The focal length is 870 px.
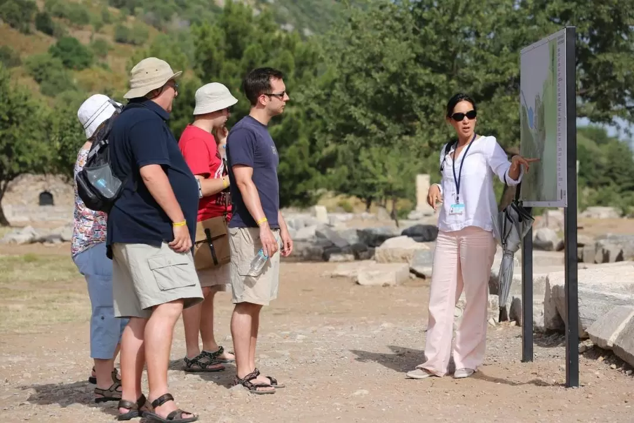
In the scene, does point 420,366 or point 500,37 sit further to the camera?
point 500,37

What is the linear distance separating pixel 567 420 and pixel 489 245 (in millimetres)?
1356

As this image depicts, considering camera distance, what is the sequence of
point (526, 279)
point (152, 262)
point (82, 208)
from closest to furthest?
1. point (152, 262)
2. point (82, 208)
3. point (526, 279)

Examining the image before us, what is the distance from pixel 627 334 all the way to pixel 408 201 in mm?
41815

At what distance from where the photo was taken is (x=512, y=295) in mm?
8711

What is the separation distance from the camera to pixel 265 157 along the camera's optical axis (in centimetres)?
525

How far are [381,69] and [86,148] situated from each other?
12573 millimetres

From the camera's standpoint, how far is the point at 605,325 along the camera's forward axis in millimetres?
6129

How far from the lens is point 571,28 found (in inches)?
201

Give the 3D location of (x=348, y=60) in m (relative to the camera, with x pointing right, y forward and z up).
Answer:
(0.65, 17.58, 3.06)

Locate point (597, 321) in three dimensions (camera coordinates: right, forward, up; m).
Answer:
(2.05, 6.33, -0.80)

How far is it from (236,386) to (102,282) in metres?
1.02

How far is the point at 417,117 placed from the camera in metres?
17.3

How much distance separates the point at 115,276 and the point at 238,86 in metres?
20.0

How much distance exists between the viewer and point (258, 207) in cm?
511

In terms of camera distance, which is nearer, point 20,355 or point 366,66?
point 20,355

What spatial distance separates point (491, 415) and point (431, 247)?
41.8 feet

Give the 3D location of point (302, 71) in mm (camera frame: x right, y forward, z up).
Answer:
(-462, 26719, 4322)

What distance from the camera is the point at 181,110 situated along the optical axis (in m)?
24.5

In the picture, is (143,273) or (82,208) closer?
(143,273)

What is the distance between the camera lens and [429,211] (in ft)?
144

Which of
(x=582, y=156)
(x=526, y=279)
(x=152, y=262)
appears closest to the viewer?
(x=152, y=262)

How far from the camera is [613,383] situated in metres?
5.45
